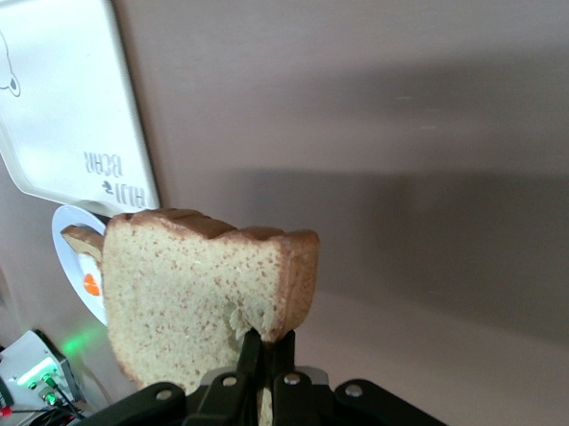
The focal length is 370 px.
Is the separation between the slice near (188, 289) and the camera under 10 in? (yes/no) Yes.
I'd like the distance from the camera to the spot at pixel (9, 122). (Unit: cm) It's about 57.7 cm away.
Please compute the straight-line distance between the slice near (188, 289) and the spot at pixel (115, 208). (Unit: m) About 0.379 m apart.
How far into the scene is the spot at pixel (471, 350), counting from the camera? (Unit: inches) Its depth is about 11.1 in.
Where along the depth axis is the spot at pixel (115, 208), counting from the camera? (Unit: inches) Around 19.5 in.
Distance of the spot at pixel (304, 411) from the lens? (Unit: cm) Maybe 9.5 cm.
